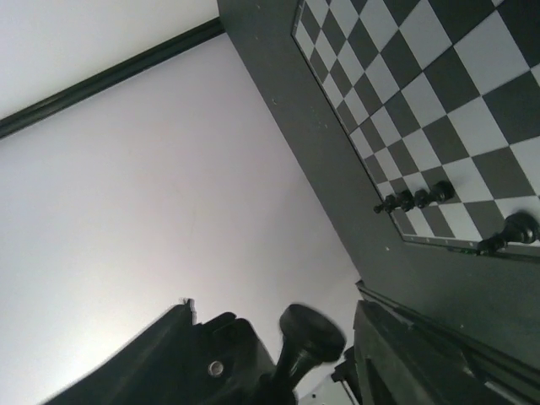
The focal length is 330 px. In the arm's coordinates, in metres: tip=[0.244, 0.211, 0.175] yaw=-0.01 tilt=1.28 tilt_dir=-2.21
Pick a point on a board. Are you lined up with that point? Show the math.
Board: at (430, 82)
Going straight down, the gripper lands at: (289, 311)
Offset right in the picture ≈ -0.074 m (measured in the arm's xy plane; from this camera angle, the point appears right of the landing spot)
Offset up in the picture ≈ -0.090 m (measured in the arm's xy plane; from this camera angle, the point appears above the landing spot)
Picture right, in the arm's axes = (cos(yaw), sin(yaw)) = (cos(-0.01), sin(-0.01)) = (1.000, -0.010)
Picture up, in the arm's axes = (-sin(yaw), cos(yaw)) = (0.010, 1.000)
Move = offset right * picture right + offset up * picture up = -0.074 * (1.000, -0.010) + (-0.090) * (0.010, 1.000) = (-0.075, -0.089) m
New position = tip + move = (0.244, 0.211) + (-0.075, -0.089) = (0.169, 0.122) m
Length of the move = sqrt((-0.075)^2 + (-0.089)^2) = 0.116 m
Lined up (within 0.02 m)? 0.116 >= 0.02, so no
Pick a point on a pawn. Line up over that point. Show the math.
Pawn: at (441, 191)
Going straight down, the gripper lands at: (289, 311)
Offset right in the picture ≈ -0.010 m (measured in the arm's xy plane; from this camera angle, the point appears right of the landing spot)
Offset up in the picture ≈ -0.145 m (measured in the arm's xy plane; from this camera angle, the point appears above the landing spot)
Picture right, in the arm's axes = (cos(yaw), sin(yaw)) = (cos(-0.01), sin(-0.01)) = (1.000, -0.010)
Picture up, in the arm's axes = (-sin(yaw), cos(yaw)) = (0.010, 1.000)
Move = offset right * picture right + offset up * picture up = -0.010 * (1.000, -0.010) + (-0.145) * (0.010, 1.000) = (-0.011, -0.145) m
New position = tip + move = (0.244, 0.211) + (-0.011, -0.145) = (0.233, 0.066) m
Length of the move = sqrt((-0.011)^2 + (-0.145)^2) = 0.145 m
Already lined up (within 0.02 m)? 0.145 >= 0.02, so no
